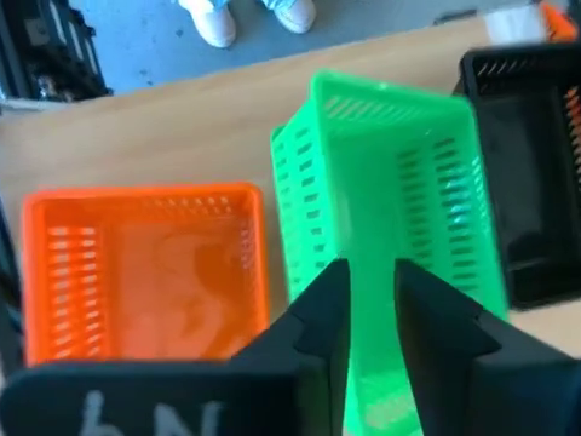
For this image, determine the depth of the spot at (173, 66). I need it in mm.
1026 mm
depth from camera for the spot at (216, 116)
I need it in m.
0.267 m
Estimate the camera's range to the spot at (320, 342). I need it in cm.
6.4 cm
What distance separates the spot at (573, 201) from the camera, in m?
0.276 m
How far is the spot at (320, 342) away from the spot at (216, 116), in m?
0.228 m
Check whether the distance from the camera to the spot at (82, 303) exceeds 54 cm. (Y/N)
N
